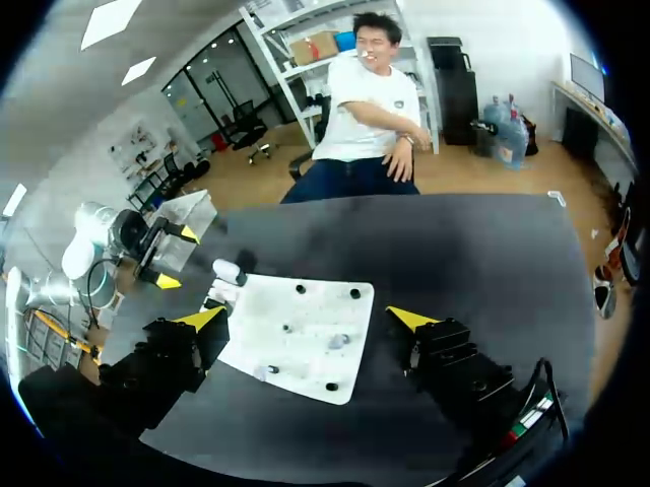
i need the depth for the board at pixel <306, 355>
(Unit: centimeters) It's roughly 23.8 centimeters from the lens.
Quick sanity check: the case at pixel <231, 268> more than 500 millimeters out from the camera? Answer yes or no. No.
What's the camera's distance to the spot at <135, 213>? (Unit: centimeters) The camera is 28.8 centimeters from the spot at <135, 213>.
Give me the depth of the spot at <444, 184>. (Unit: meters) Roughly 1.329 meters from the viewpoint.
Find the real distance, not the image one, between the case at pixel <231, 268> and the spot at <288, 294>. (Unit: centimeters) I get 11.2 centimeters.
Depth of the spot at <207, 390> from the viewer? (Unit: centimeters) 24.2 centimeters from the camera.
